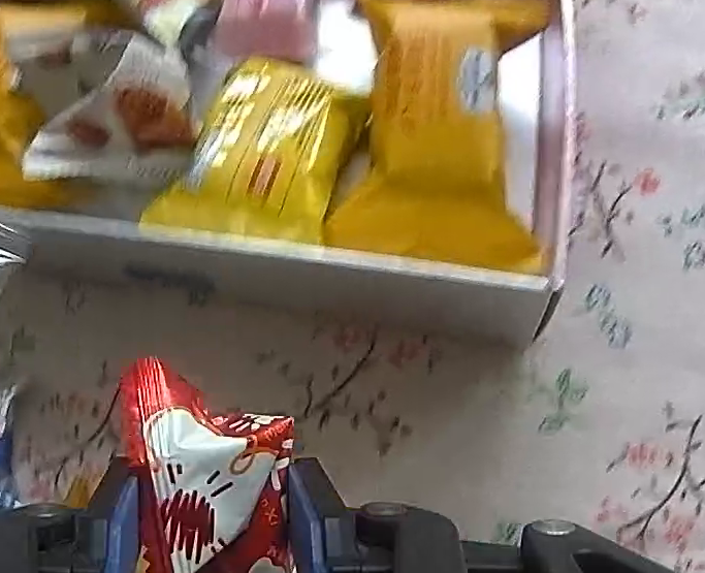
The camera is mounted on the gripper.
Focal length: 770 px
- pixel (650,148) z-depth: 293 mm.
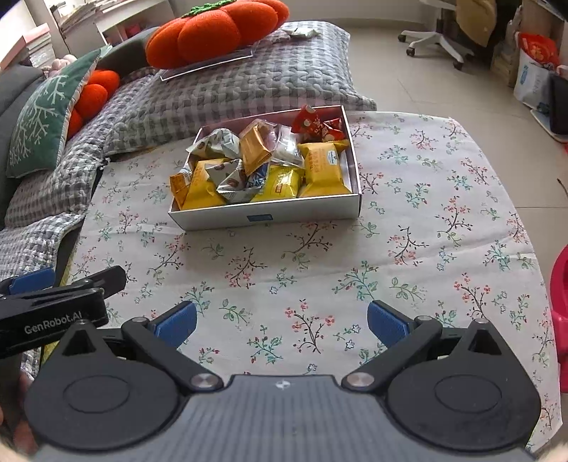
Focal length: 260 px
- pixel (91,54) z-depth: 475 mm.
